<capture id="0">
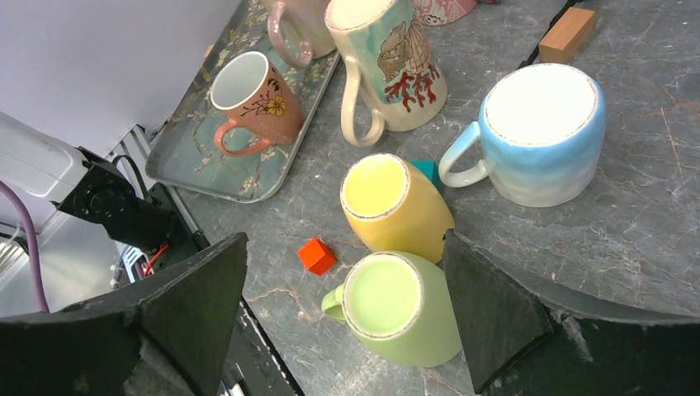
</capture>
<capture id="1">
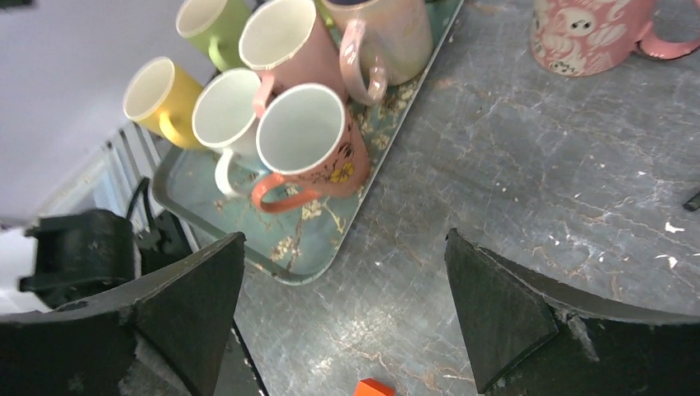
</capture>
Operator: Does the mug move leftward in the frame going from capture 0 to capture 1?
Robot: yes
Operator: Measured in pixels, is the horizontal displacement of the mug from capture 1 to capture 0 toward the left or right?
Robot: right
